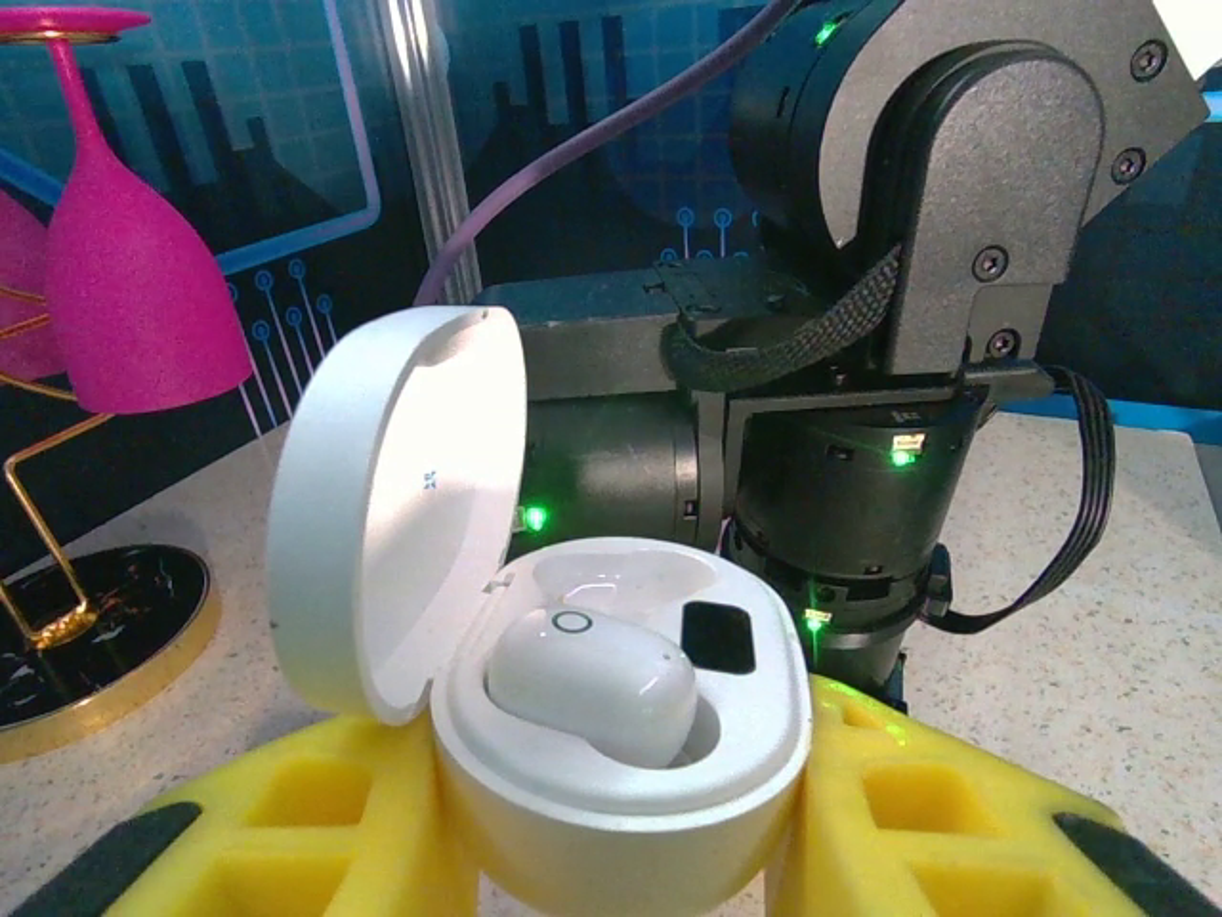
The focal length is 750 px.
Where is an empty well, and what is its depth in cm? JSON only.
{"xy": [659, 583], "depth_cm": 9.7}
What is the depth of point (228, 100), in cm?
59.1
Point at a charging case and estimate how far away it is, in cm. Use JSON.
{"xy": [631, 774], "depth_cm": 6.2}
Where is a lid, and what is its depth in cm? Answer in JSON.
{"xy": [392, 497], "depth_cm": 8.2}
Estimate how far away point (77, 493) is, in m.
0.534
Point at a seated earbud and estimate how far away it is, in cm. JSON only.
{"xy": [589, 692], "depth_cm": 6.5}
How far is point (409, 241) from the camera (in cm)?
78.4
